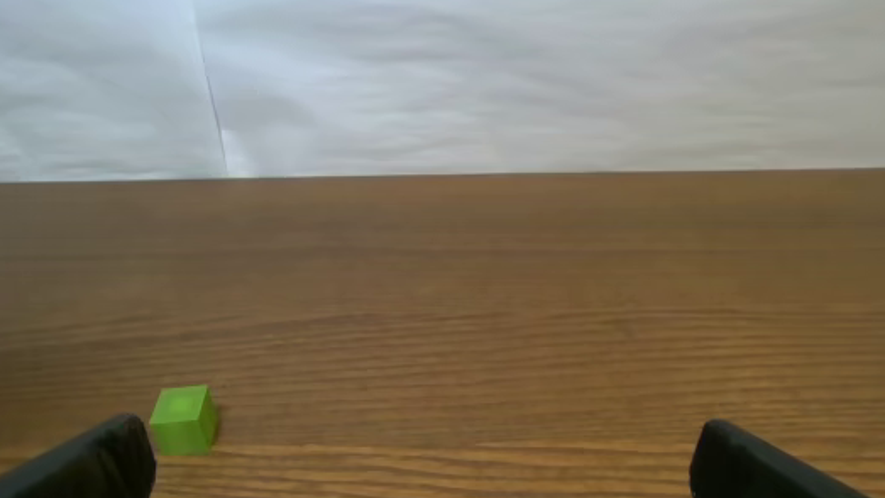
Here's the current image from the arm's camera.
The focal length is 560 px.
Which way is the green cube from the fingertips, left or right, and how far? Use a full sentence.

Measured left/right from the fingertips, the green cube sits 12.8 cm to the left.

